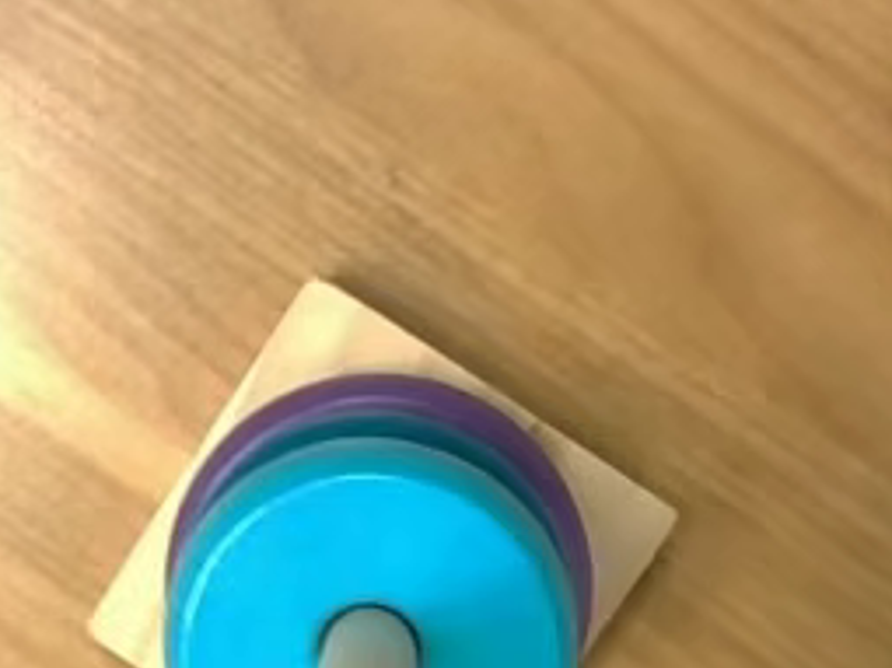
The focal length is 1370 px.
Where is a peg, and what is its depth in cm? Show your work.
Location: (369, 648)
Endpoints: (323, 643), (416, 656)
Span in pixels = √((416 - 323)² + (656 - 643)²) = 94 px
Real span ≈ 1.4 cm
Depth = focal length × real span / span in pixels = 1370 × 1.4 / 94 = 20.4 cm
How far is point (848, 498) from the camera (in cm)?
27.5
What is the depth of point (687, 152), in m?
0.269
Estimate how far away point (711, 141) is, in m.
0.268
